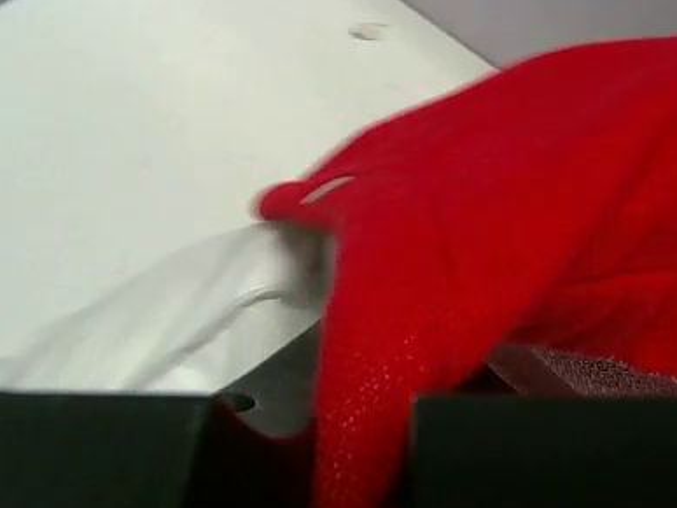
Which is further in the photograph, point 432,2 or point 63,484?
point 432,2

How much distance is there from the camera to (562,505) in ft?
0.101

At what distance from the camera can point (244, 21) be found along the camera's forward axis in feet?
2.107

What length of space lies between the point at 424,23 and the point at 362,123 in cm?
12.9

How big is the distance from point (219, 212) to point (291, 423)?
0.500m

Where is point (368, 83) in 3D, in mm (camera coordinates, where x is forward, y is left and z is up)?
(607, -27, 153)

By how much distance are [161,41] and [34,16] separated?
12.5cm

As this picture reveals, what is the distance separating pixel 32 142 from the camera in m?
0.596

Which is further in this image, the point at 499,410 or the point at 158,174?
the point at 158,174

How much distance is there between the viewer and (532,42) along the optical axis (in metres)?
0.550

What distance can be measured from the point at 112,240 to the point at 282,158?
5.79 inches

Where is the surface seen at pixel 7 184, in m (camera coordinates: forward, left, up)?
(0.580, 0.264, 0.057)

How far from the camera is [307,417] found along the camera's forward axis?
7.2 cm

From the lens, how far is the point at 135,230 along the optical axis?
0.557m

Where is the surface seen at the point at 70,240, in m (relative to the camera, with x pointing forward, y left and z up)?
(0.556, 0.205, 0.011)

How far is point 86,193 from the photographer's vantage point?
0.573 metres

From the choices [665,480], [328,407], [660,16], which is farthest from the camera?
[660,16]

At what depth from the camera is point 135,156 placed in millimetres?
585

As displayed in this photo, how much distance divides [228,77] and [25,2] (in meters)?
0.218

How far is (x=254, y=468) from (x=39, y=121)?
2.040ft

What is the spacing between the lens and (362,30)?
0.633 metres

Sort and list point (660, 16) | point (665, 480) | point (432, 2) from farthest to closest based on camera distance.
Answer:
point (432, 2), point (660, 16), point (665, 480)

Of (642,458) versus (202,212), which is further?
(202,212)
